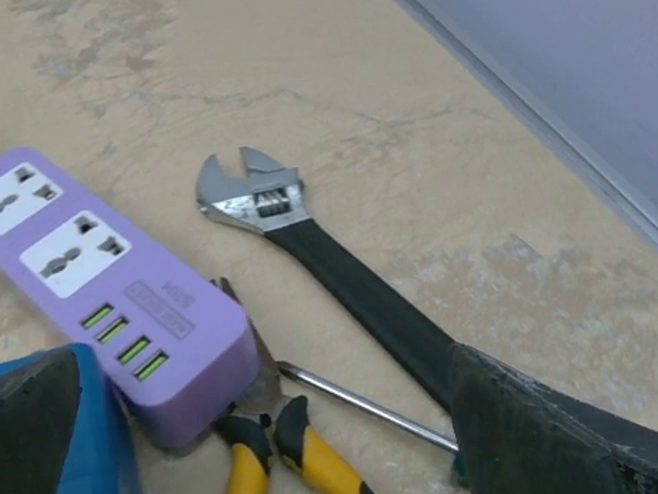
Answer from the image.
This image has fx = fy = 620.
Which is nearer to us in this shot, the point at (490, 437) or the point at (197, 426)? the point at (490, 437)
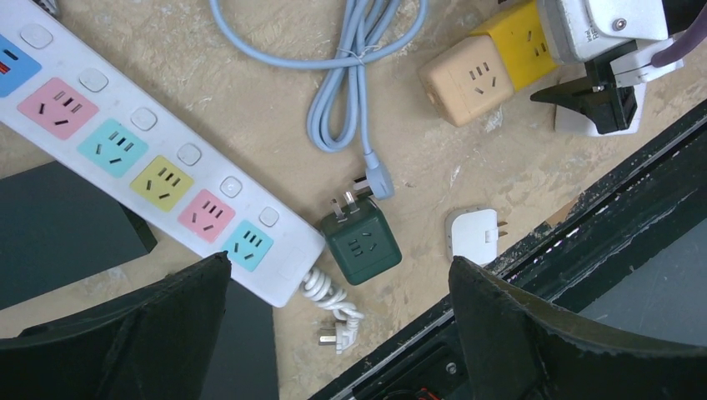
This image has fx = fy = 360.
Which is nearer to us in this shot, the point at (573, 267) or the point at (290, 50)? the point at (290, 50)
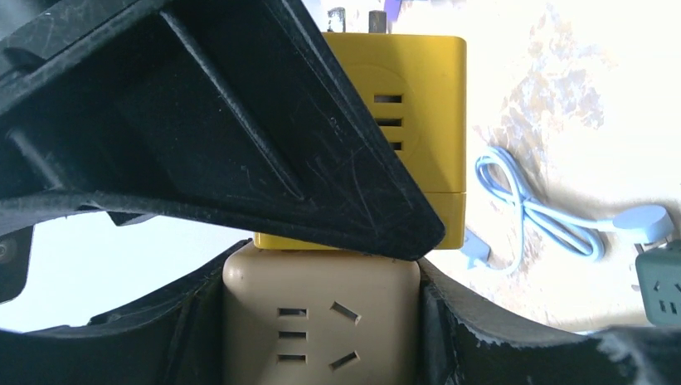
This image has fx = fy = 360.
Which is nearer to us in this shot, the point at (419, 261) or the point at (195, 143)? the point at (195, 143)
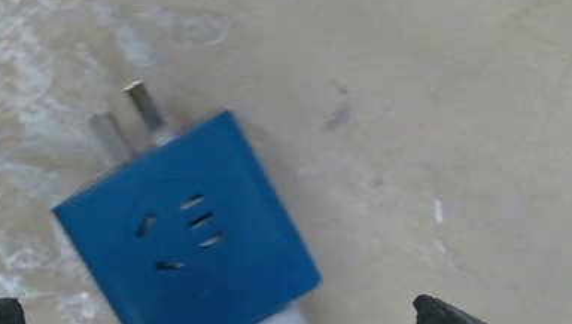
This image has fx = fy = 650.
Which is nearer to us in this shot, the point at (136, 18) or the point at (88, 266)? the point at (88, 266)
